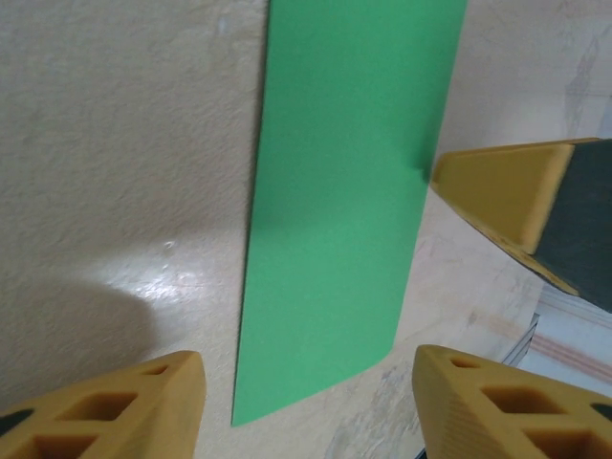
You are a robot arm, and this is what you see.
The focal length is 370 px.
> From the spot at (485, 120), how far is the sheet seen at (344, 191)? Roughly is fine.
Approximately 5 in.
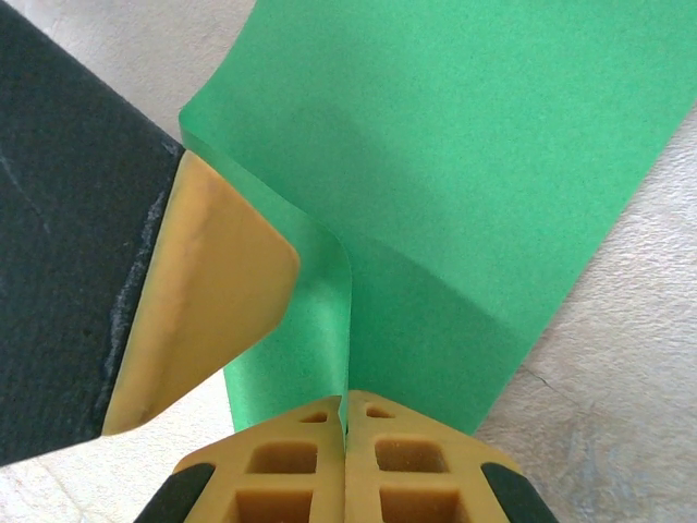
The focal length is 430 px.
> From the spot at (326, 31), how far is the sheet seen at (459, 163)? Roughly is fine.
Approximately 2 in.
